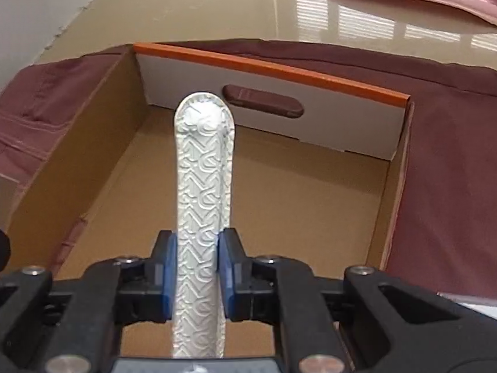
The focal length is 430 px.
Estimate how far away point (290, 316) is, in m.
0.073
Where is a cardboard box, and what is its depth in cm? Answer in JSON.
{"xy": [255, 182], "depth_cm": 33.7}
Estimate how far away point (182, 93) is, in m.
0.372
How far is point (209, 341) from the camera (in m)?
0.142
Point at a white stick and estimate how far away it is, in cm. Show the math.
Pixel: (201, 200)
Opposite edges: (176, 224), (229, 225)
Size in pixels = sqrt((229 - 176)**2 + (225 - 224)**2) = 53 px
Actual size ~ 1.9 cm
Distance = focal length * actual size / size in pixels = 430 * 1.9 / 53 = 15.4 cm
